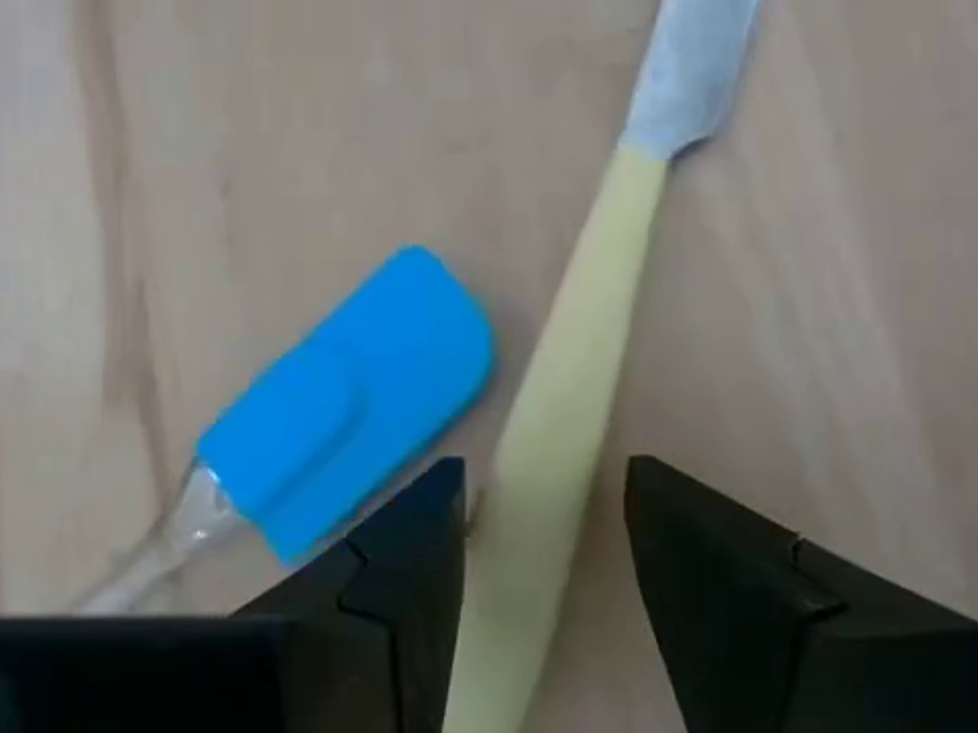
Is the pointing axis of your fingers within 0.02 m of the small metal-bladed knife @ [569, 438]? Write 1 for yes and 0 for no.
1

